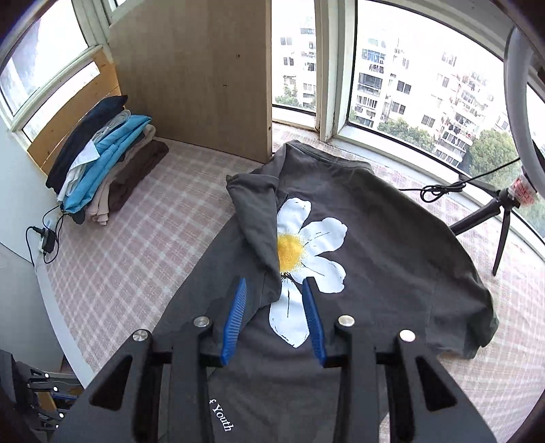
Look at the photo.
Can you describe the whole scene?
A dark grey garment with a big daisy print is spread out on a checked surface beside large windows, with a gripper's blue-tipped fingers reaching over it. A stack of folded clothes sits to the left, and a black stand with a cable is on the right. Apartment buildings and trees can be seen outside.
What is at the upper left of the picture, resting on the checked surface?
It is a stack of folded clothes in dark, blue and brown colours.
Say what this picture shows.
It shows a gripper with blue fingertips above a dark grey garment with a daisy print, laid on a checked surface by a window.
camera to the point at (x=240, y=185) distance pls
Around 32.8 centimetres.
